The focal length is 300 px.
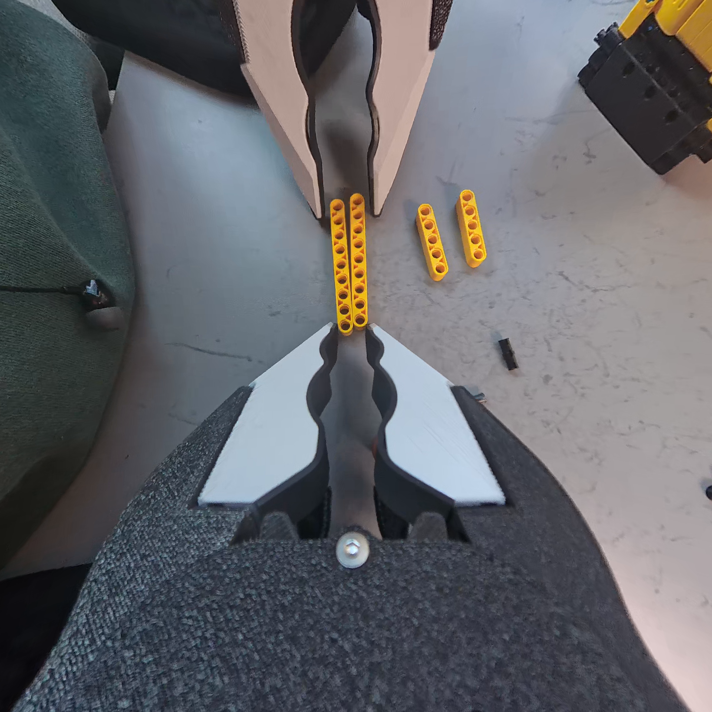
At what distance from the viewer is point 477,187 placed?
16.6cm

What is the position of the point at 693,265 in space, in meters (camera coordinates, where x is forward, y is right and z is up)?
(0.158, 0.179, 0.048)

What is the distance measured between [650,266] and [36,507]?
33.0 centimetres

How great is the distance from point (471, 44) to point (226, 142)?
0.508ft

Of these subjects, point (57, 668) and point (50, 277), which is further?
point (50, 277)

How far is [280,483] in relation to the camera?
0.066 m

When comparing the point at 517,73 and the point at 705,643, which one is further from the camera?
the point at 517,73

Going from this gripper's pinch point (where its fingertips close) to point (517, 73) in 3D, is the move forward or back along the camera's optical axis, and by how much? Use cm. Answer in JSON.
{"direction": "forward", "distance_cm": 2.1}

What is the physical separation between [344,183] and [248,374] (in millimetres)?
118

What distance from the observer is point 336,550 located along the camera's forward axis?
0.169 ft

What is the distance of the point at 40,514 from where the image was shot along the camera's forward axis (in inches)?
5.70

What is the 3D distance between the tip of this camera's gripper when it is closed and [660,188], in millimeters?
184

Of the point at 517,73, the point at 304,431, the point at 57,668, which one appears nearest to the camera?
the point at 57,668

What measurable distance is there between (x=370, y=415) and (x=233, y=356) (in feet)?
0.253

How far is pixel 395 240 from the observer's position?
0.162 metres

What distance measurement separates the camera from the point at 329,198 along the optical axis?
0.545 feet

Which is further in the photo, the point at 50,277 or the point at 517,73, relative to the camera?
the point at 517,73

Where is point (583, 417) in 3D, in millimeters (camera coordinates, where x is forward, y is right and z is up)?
(149, 114, -31)

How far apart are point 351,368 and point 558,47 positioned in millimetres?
224

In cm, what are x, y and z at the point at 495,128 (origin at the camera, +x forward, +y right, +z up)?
(17.0, 7.9, 12.9)

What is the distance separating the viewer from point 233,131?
0.562 ft

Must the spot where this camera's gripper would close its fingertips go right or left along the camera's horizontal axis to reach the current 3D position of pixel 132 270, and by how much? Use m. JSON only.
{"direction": "left", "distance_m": 0.118}

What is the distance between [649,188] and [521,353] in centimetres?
11.8

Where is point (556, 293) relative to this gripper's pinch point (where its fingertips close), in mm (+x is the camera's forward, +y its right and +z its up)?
(5, 106, 19)

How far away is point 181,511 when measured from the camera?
0.199 feet

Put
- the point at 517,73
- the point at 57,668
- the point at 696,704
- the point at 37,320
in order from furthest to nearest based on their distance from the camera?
the point at 517,73 → the point at 696,704 → the point at 37,320 → the point at 57,668

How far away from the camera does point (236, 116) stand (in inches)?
6.79
